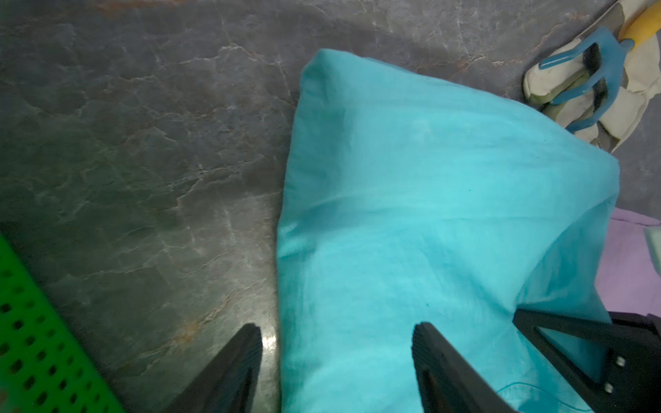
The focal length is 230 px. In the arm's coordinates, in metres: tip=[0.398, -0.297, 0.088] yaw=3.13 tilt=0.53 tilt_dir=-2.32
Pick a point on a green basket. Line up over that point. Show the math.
Green basket: pixel (58, 363)
Going straight down, the gripper lands at: (295, 273)
Offset right in the picture ≈ -0.116 m
Offset up in the picture ≈ -0.020 m
Picture right, in the arm's axes = (cos(yaw), sin(yaw)) = (cos(3.13), sin(3.13)) = (-1.000, 0.012)
Picture up, in the arm's axes = (-sin(yaw), cos(yaw)) = (-0.012, -1.000)
Move = offset right × picture right + offset up × picture up = -0.116 × (-1.000, 0.012) + (-0.020) × (-0.012, -1.000) = (0.116, 0.019) m
Target = tip + move = (0.398, -0.297) + (0.116, 0.019) = (0.514, -0.278) m
Distance to move = √(0.116² + 0.019²) = 0.118 m
Already lined up (within 0.02 m)? 0.118 ≥ 0.02, so no
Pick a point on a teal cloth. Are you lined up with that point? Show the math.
Teal cloth: pixel (448, 204)
Going straight down, the gripper lands at: (295, 273)
Offset right in the picture ≈ 0.080 m
Offset up in the picture ≈ 0.046 m
Picture right, in the arm's axes = (cos(yaw), sin(yaw)) = (cos(3.13), sin(3.13)) = (-1.000, 0.012)
Picture up, in the arm's axes = (-sin(yaw), cos(yaw)) = (-0.012, -1.000)
Move = offset right × picture right + offset up × picture up = 0.080 × (-1.000, 0.012) + 0.046 × (-0.012, -1.000) = (-0.081, -0.045) m
Target = tip + move = (0.398, -0.297) + (-0.081, -0.045) = (0.317, -0.342) m
Distance to move = √((-0.081)² + (-0.045)²) = 0.093 m
Lined up (within 0.02 m)? 0.093 ≥ 0.02, so no
